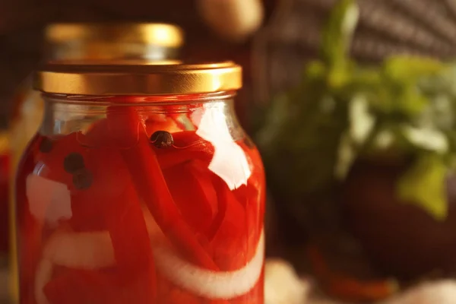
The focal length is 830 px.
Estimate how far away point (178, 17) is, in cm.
62.5
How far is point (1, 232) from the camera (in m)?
0.550
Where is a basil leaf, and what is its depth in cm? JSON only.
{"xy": [425, 185], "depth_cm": 49.7}
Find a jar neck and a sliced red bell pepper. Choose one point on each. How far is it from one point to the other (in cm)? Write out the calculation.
Jar neck: pixel (144, 107), depth ≈ 34.4 cm
Sliced red bell pepper: pixel (153, 184), depth ≈ 33.2 cm
Offset in the image plane ≈ 3.2 cm
Depth offset = 34.4 − 33.2 = 1.2 cm
Straight-line distance = √(offset in the image plane² + depth offset²) = √(3.2² + 1.2²) = 3.4 cm
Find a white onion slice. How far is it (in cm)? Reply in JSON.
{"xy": [163, 256], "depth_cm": 33.1}
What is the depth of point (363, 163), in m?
0.532
